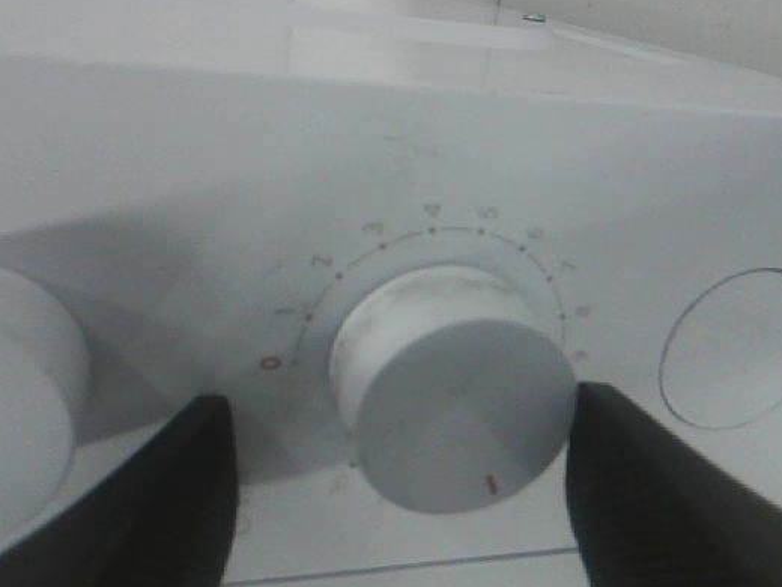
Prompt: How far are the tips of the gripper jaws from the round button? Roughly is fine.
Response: 7 cm.

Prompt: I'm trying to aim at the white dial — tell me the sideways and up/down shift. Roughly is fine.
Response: Right 1 cm / up 1 cm.

